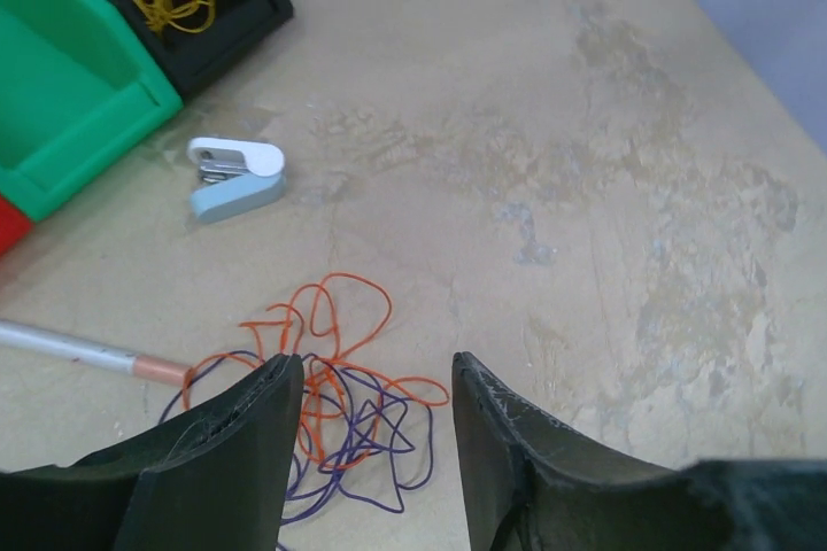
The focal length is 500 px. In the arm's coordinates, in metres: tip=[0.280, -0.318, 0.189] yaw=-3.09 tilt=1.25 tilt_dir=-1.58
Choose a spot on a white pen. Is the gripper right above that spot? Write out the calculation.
White pen: pixel (2, 332)
Spot straight below the gripper: (335, 432)
Error right in the picture ≈ -0.196 m
Error up in the picture ≈ 0.049 m
Picture right, in the arm's axes = (cos(yaw), sin(yaw)) = (cos(-3.09), sin(-3.09)) = (-0.999, -0.052)
Picture up, in the arm's axes = (-sin(yaw), cos(yaw)) = (0.052, -0.999)
Move = error right * picture right + error up * picture up = -0.196 * (-0.999, -0.052) + 0.049 * (0.052, -0.999) = (0.198, -0.039) m
Goal = tip + move = (0.280, -0.318) + (0.198, -0.039) = (0.478, -0.357) m
Distance to move = sqrt(0.198^2 + (-0.039)^2) = 0.202 m
Lined up (within 0.02 m)? 0.202 >= 0.02, so no
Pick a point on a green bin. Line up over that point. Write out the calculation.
Green bin: pixel (40, 92)
Spot straight below the gripper: (335, 432)
Error right in the picture ≈ -0.222 m
Error up in the picture ≈ 0.223 m
Picture right, in the arm's axes = (cos(yaw), sin(yaw)) = (cos(-3.09), sin(-3.09)) = (-0.999, -0.052)
Picture up, in the arm's axes = (-sin(yaw), cos(yaw)) = (0.052, -0.999)
Move = error right * picture right + error up * picture up = -0.222 * (-0.999, -0.052) + 0.223 * (0.052, -0.999) = (0.233, -0.211) m
Goal = tip + move = (0.280, -0.318) + (0.233, -0.211) = (0.513, -0.529) m
Distance to move = sqrt(0.233^2 + (-0.211)^2) = 0.314 m
Lined up before the move (within 0.02 m)? 0.314 >= 0.02, so no
